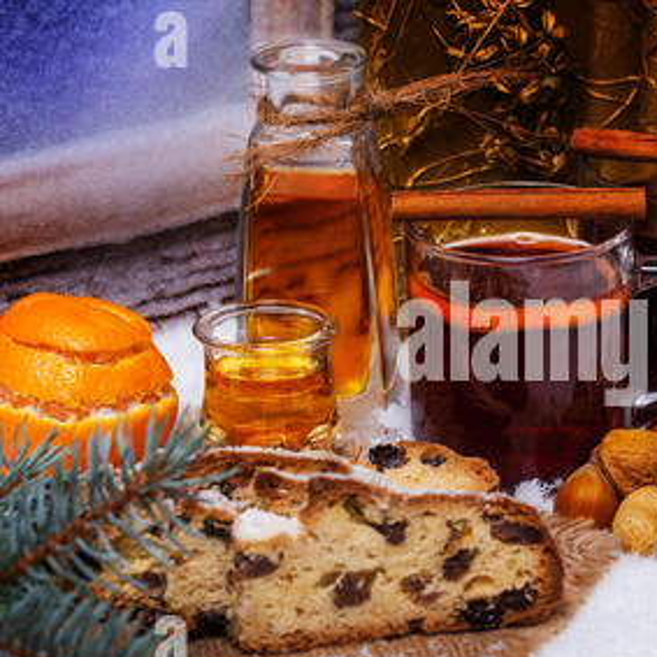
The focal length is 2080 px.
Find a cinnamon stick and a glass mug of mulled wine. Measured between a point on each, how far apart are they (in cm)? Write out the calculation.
Cinnamon stick: pixel (518, 203), depth ≈ 75.5 cm
Glass mug of mulled wine: pixel (539, 337), depth ≈ 72.2 cm
Offset in the image plane ≈ 5.0 cm
Depth offset = 75.5 − 72.2 = 3.3 cm
Total distance = √(offset in the image plane² + depth offset²) = √(5.0² + 3.3²) = 6.0 cm
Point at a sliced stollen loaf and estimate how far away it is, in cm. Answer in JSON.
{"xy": [349, 549], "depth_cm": 66.9}
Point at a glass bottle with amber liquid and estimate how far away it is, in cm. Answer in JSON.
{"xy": [319, 207], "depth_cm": 77.3}
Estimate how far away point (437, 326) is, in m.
0.735
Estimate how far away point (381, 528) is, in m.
0.672
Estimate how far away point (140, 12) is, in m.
0.832
